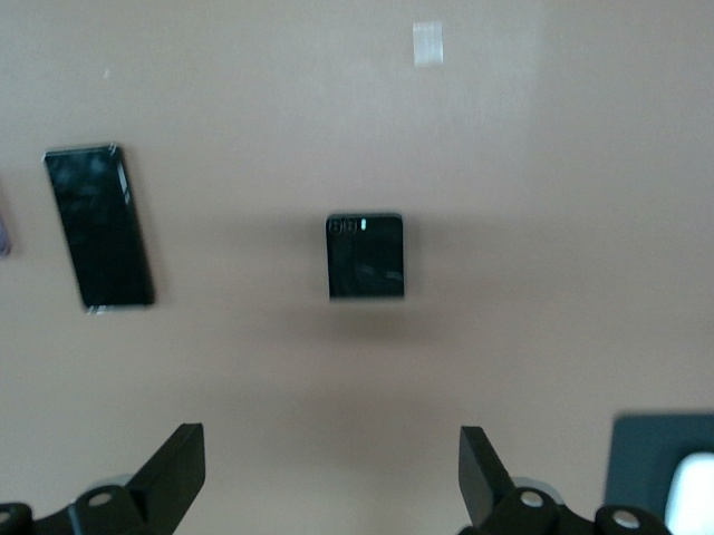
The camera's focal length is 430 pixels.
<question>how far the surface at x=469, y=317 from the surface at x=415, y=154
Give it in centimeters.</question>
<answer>16.6 cm.</answer>
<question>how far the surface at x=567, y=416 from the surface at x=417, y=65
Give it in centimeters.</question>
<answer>37.9 cm.</answer>
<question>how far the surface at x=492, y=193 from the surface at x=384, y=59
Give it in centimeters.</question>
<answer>15.0 cm.</answer>
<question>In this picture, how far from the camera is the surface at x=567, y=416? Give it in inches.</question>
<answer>17.8 in.</answer>
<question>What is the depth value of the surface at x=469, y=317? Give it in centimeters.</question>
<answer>42.7 cm.</answer>
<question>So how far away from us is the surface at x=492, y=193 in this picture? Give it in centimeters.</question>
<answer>39.2 cm.</answer>
